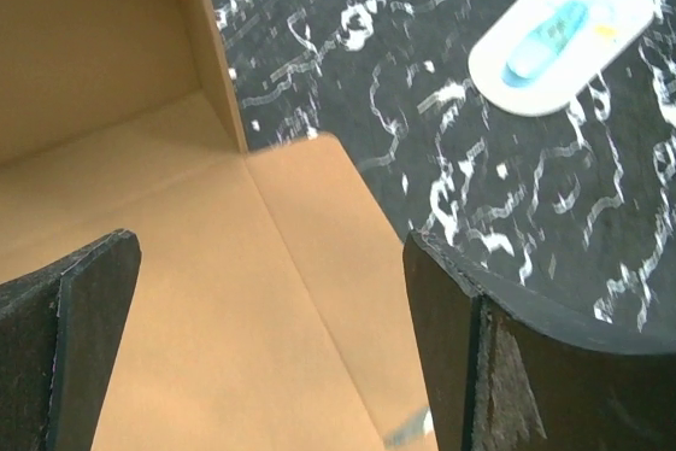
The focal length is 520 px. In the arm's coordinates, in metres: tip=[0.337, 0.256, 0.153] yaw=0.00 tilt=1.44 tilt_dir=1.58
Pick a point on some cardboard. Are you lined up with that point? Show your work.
Cardboard: pixel (11, 121)
Going straight down, the gripper lands at: (300, 358)
Offset right in the image ≈ -0.164 m
Offset up in the image ≈ 0.131 m
Image right, in the arm's axes = (cos(yaw), sin(yaw)) = (cos(0.00), sin(0.00)) = (1.000, 0.000)
Image up, in the arm's axes = (-sin(yaw), cos(yaw)) = (0.000, 1.000)
Move = offset right × image right + offset up × image up = -0.164 × (1.000, 0.000) + 0.131 × (0.000, 1.000) = (-0.164, 0.131) m
Target = tip + move = (0.337, 0.256) + (-0.164, 0.131) = (0.173, 0.387) m
Length of the move = √((-0.164)² + 0.131²) = 0.210 m
Lined up (within 0.02 m)? 0.210 ≥ 0.02, so no
